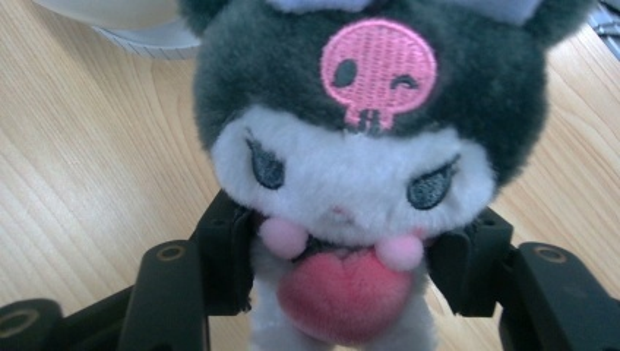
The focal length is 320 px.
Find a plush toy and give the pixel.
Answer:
(351, 168)

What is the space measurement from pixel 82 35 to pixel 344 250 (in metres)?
0.241

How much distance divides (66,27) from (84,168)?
3.83 inches

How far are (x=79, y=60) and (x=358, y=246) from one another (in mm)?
236

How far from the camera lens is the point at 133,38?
0.662 feet

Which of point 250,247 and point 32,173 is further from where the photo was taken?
point 32,173

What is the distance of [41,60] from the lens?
0.211 metres

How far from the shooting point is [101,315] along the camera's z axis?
6.2cm

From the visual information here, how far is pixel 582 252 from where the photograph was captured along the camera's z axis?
22.1 centimetres

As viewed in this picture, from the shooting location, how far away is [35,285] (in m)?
0.205

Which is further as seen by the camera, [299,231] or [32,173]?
[32,173]

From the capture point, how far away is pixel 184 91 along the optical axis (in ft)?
0.702

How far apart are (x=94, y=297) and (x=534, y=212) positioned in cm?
30.3

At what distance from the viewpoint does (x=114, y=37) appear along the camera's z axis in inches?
7.94

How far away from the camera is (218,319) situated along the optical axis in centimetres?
20.9

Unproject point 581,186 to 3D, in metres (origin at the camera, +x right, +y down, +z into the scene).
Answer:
(0.192, 0.008, 0.223)

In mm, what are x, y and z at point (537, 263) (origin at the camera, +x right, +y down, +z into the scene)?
(46, 18, 63)
